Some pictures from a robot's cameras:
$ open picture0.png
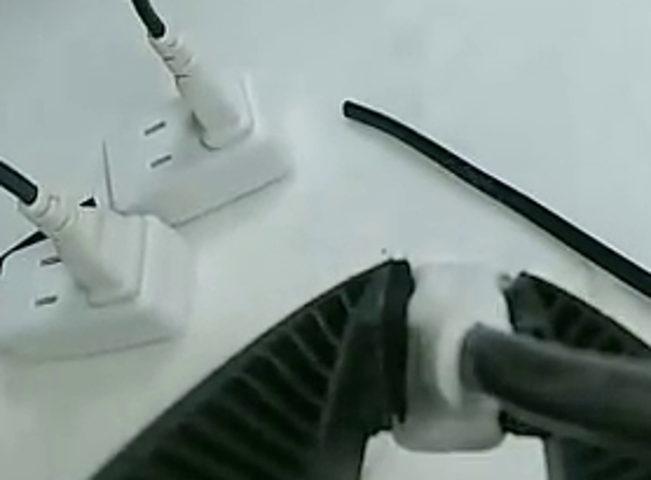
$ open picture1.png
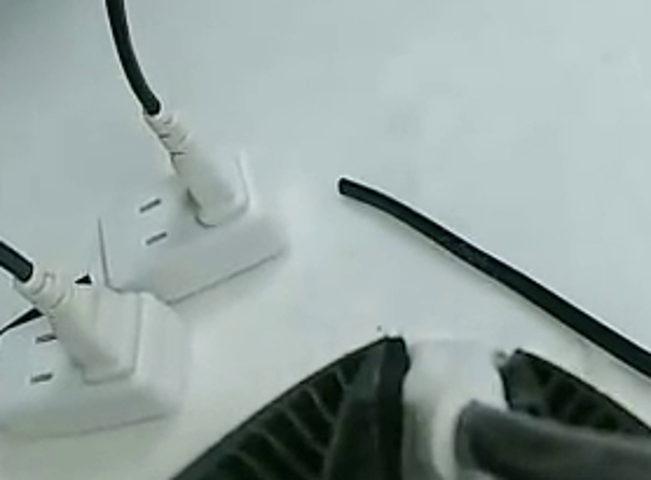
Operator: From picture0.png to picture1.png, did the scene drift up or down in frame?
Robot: down
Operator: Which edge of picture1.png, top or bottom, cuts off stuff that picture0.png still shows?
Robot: bottom
